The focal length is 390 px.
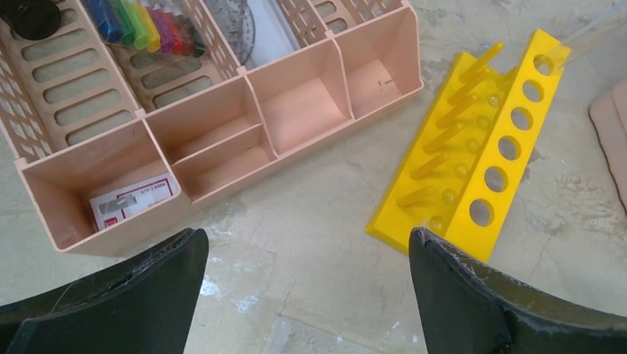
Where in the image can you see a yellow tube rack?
(479, 146)

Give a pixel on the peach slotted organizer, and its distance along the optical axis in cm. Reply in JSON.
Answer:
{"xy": [300, 114], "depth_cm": 36.1}

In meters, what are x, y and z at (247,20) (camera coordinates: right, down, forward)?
(-0.062, -0.149, 0.367)

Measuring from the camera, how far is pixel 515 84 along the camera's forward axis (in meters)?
0.329

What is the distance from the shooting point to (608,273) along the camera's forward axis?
399 millimetres

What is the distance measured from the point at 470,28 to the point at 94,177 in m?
0.428

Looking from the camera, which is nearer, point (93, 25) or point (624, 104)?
point (93, 25)

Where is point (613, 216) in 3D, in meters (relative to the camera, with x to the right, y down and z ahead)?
(0.337, 0.045, 0.418)

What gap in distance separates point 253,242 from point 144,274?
0.843 feet

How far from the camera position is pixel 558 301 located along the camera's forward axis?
0.256ft

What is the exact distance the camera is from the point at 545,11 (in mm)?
476

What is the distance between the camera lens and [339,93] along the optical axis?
351mm

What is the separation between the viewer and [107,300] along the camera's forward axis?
0.082m

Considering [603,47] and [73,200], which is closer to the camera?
[73,200]

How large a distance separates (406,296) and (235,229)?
0.171 metres

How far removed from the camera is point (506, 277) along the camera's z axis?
9.4cm

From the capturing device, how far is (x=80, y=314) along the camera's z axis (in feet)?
0.241

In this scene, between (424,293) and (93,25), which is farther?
(93,25)

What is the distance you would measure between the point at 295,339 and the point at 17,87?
0.319m
